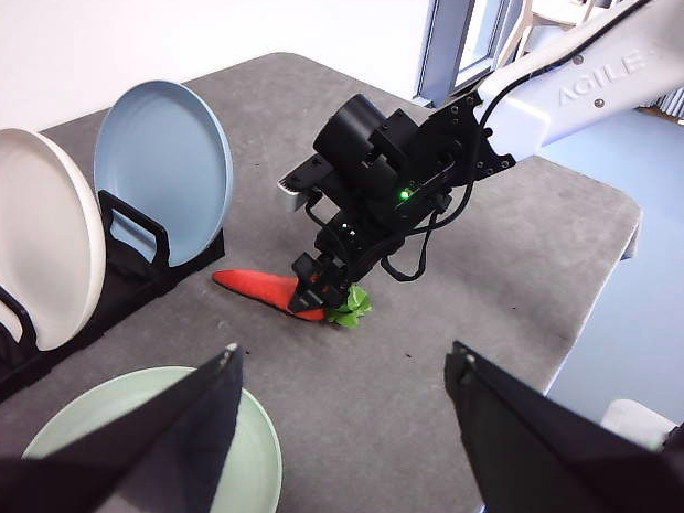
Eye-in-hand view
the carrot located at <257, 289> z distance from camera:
54.2 cm.
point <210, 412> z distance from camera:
10.5 cm.
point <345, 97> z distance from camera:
95.2 cm.
